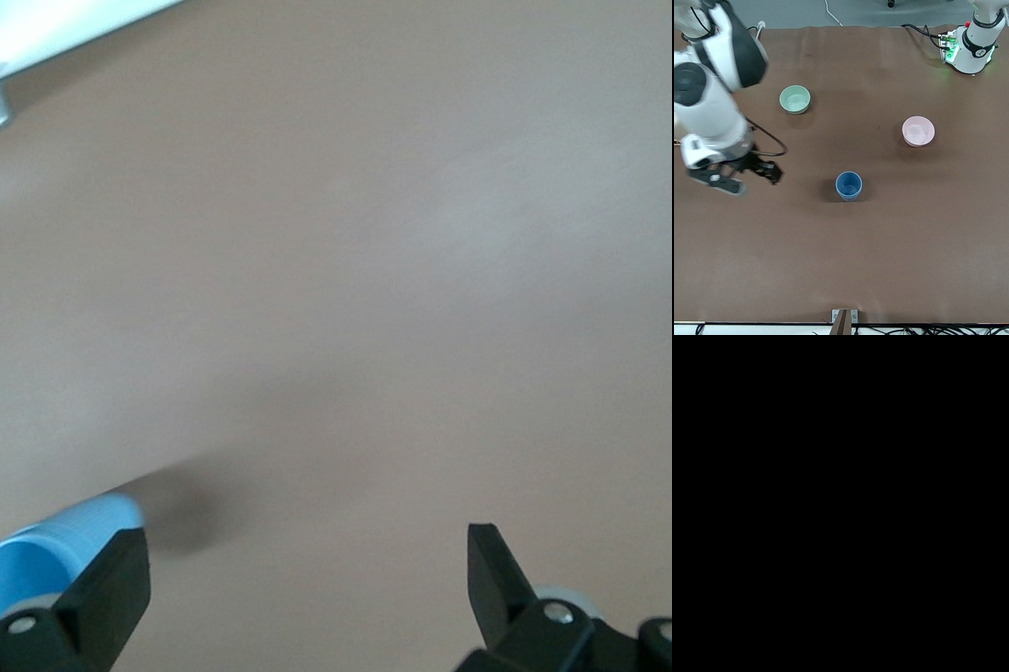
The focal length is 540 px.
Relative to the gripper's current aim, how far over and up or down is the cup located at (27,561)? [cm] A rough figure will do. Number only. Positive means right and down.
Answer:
-23, +14
